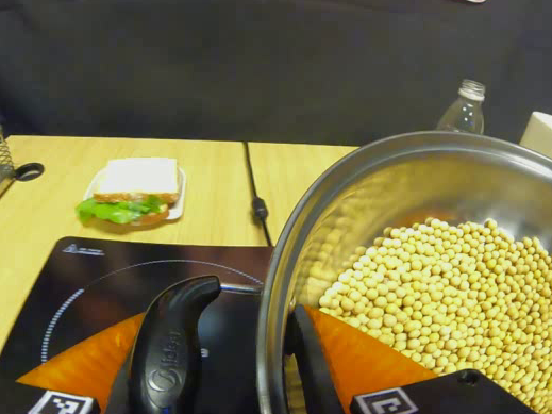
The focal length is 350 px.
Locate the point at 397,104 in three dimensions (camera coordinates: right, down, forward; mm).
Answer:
(254, -224, 635)

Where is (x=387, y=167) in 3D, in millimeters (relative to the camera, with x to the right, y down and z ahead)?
(68, -25, 196)

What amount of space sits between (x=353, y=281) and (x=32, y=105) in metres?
0.74

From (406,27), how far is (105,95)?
61.5cm

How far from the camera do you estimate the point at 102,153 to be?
1.788ft

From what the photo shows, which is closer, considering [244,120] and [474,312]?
[474,312]

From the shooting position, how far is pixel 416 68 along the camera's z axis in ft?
1.91

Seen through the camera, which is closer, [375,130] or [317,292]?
[317,292]

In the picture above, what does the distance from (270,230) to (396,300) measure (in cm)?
25.3

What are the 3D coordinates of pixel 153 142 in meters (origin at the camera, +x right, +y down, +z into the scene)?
(-0.233, -0.138, 0.608)

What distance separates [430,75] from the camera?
0.58 metres

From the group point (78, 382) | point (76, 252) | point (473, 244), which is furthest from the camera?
point (76, 252)

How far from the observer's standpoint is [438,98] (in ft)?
2.01

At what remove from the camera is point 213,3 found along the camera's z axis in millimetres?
476

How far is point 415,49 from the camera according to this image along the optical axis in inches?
21.88

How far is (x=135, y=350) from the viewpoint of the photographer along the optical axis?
97 millimetres

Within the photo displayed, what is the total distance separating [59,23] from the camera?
44.7 centimetres

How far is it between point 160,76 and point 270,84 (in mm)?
213

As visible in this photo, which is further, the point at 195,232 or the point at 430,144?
the point at 195,232

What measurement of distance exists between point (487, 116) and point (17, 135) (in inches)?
43.00

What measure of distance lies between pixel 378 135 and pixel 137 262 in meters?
0.56

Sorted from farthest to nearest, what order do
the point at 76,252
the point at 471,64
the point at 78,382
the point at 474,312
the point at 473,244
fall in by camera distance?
the point at 471,64 > the point at 76,252 > the point at 473,244 > the point at 474,312 > the point at 78,382

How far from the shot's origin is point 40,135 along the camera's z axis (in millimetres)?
630
